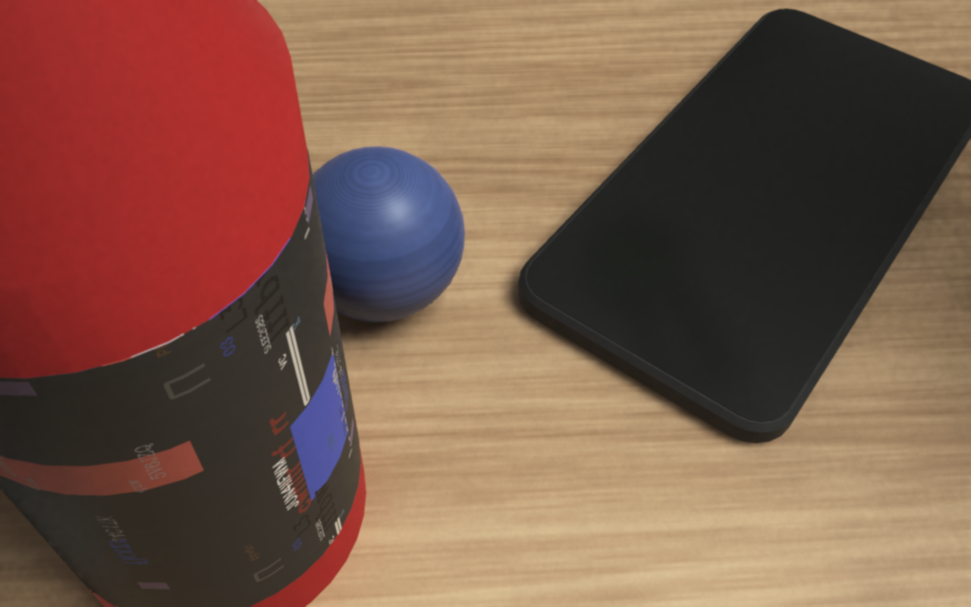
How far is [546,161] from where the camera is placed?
0.897 ft

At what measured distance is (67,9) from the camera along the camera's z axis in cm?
8.9

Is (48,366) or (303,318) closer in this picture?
(48,366)

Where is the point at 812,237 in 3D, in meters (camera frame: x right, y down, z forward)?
(0.088, -0.018, 0.246)

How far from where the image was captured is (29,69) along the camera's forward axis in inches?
3.49

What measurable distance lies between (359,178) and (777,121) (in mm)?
136

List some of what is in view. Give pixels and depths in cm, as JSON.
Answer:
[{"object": "phone", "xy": [755, 221], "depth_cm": 24.9}]

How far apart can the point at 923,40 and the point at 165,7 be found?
0.953 feet

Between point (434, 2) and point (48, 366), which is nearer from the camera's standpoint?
point (48, 366)

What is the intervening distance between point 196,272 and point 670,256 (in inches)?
6.21

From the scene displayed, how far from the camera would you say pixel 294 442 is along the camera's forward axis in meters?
0.148

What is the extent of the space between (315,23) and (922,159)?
0.198 m

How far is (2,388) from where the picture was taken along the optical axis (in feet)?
0.358

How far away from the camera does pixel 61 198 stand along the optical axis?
93 millimetres

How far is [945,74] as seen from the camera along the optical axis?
0.290 meters

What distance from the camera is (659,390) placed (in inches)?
8.72

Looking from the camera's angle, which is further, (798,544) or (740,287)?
(740,287)

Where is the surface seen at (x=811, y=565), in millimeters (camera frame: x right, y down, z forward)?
(71, 57, 198)
